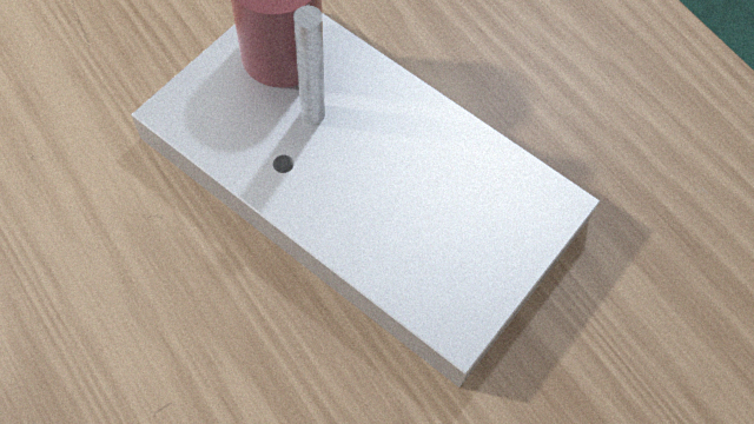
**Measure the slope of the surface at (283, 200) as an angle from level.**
0 degrees

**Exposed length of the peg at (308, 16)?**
5 centimeters

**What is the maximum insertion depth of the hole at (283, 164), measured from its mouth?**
1 centimeter

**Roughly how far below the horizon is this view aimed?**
64 degrees

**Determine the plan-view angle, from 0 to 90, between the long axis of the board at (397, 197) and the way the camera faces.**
56 degrees

